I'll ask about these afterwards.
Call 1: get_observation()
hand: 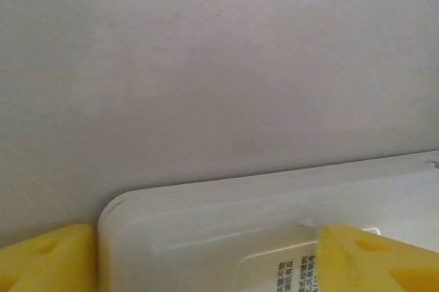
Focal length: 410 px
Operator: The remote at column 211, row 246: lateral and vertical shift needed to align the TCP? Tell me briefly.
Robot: Approximately 0.001 m to the right and 0.005 m up.
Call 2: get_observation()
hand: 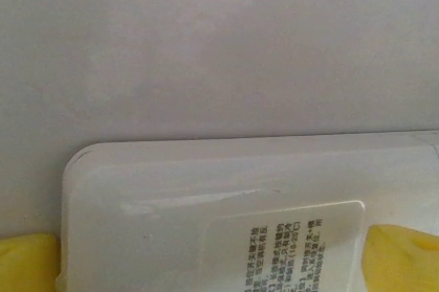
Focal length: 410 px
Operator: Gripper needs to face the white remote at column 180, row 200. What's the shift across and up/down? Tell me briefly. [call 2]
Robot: Shift 0.005 m to the left and 0.019 m up.
